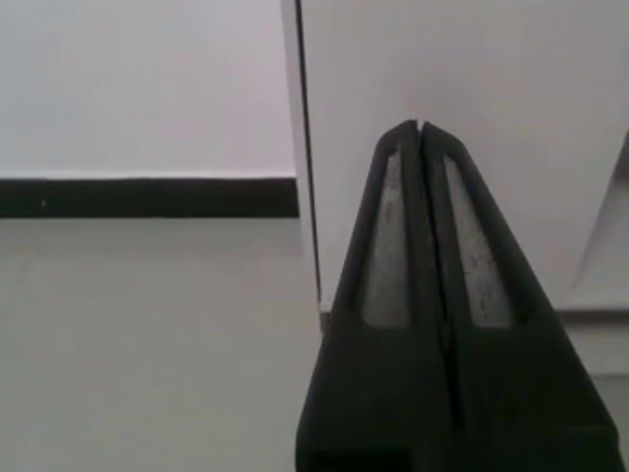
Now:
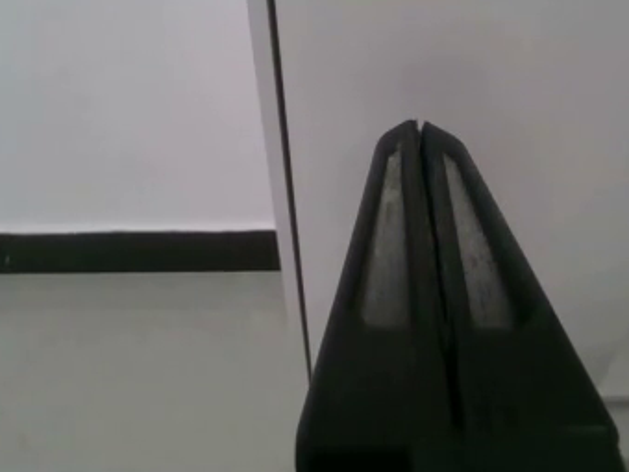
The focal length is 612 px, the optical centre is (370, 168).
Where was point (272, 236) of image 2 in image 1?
[293, 184]
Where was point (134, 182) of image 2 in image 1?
[162, 130]
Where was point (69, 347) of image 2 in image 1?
[103, 278]
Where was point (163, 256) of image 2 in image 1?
[186, 200]
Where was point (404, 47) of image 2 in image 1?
out of view
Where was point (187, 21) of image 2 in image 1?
out of view
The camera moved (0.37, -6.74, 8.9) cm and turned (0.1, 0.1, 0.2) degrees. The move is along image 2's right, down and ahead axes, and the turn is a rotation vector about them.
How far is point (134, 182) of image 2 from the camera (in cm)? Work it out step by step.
Same point in image 1: (162, 130)
Lens distortion: small
With the camera's turn undone = (162, 130) rotated by (-0.1, -0.1, -0.2) degrees = (161, 132)
Parallax in y = 132 − 182 = -50 px
Pixels from centre = 132 − 168 = -36 px
Depth = (focal length × move down − pixels from centre × move ahead) ÷ parallax = (612 × (-6.74) − (-36) × 8.9) ÷ (-50) = (-4124.88 − (-320.4)) ÷ (-50) = -3804.48 ÷ (-50) = 76.1 cm
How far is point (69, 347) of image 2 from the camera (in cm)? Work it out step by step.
Same point in image 1: (103, 278)
Lens distortion: small
With the camera's turn undone = (103, 278) rotated by (-0.1, -0.1, -0.2) degrees = (102, 280)
Parallax in y = 280 − 347 = -67 px
Pixels from centre = 280 − 168 = 112 px
Depth = (focal length × move down − pixels from centre × move ahead) ÷ parallax = (612 × (-6.74) − 112 × 8.9) ÷ (-67) = (-4124.88 − 996.8) ÷ (-67) = -5121.68 ÷ (-67) = 76.4 cm
